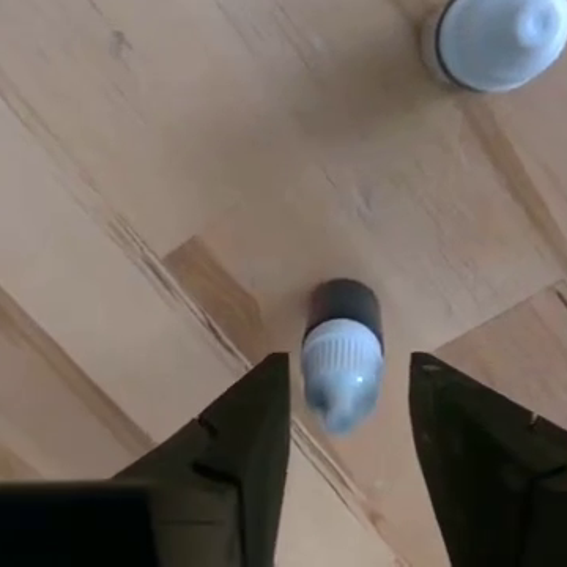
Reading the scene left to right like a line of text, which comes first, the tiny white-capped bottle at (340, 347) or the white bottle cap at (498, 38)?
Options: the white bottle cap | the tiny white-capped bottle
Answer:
the tiny white-capped bottle
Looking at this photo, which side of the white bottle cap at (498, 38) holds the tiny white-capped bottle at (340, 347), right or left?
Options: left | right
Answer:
left
